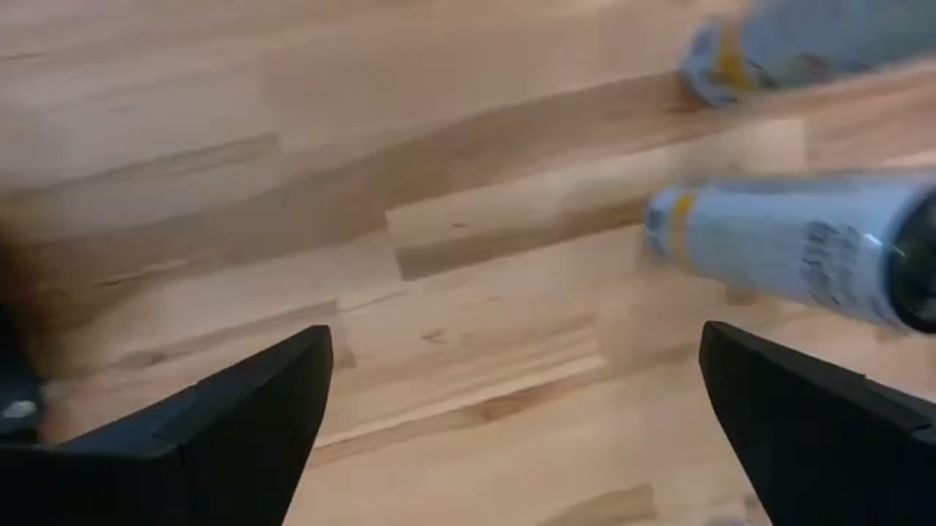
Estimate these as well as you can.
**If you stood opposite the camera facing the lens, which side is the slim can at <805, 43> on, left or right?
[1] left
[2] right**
1

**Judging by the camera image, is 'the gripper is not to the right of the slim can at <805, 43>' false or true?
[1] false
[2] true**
2

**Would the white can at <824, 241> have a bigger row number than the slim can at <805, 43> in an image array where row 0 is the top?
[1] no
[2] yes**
2

